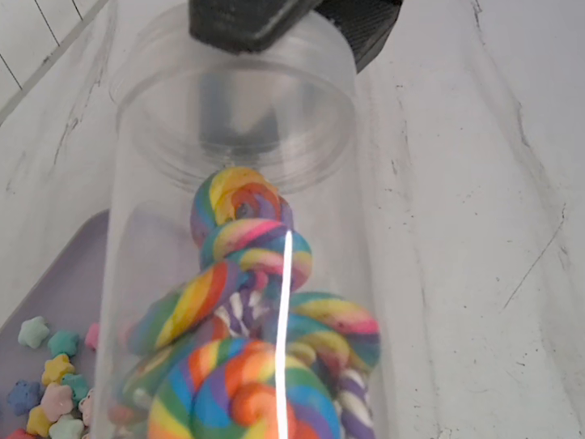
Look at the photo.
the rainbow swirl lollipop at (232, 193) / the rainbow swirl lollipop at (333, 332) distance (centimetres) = 2.7
